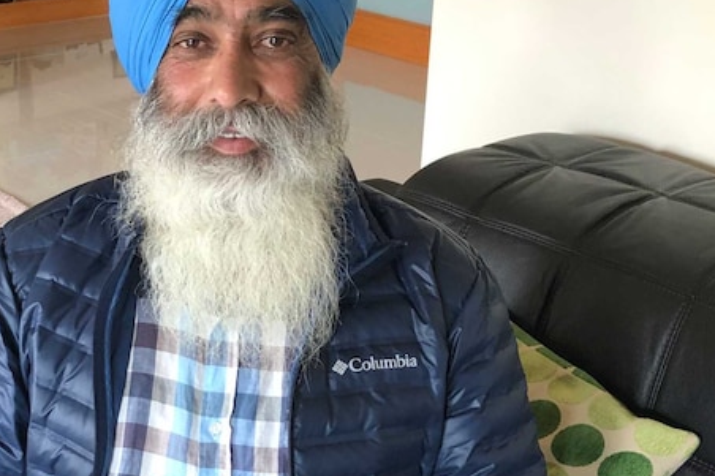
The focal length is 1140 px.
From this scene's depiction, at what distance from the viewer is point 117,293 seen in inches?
45.8

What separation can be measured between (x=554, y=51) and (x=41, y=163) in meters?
2.22

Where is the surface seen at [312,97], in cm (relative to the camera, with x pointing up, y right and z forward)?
(15, -5, 123)

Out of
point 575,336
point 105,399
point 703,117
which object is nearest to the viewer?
point 105,399

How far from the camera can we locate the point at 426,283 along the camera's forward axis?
1.20 m

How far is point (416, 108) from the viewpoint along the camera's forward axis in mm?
4597

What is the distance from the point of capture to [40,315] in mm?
1163

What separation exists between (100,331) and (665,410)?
70 cm

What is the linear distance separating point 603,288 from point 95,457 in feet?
2.30

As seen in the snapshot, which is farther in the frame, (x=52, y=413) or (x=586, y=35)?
(x=586, y=35)

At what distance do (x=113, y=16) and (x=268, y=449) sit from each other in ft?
1.60

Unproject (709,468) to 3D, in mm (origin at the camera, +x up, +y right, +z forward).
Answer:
(-269, 408, 1385)

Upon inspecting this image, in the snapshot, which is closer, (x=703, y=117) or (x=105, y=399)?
(x=105, y=399)

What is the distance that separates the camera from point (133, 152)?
1.24m

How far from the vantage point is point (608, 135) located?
2117 mm

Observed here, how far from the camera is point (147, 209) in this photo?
1228 mm

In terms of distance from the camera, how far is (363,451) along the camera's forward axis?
1.16 metres

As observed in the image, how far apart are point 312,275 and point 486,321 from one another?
7.4 inches

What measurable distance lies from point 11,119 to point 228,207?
3318 millimetres

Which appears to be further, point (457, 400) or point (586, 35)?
point (586, 35)

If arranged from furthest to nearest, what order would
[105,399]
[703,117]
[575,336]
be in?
[703,117] > [575,336] > [105,399]

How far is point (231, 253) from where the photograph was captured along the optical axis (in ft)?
3.99

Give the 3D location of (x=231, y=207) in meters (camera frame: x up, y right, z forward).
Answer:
(0.03, -0.13, 1.21)
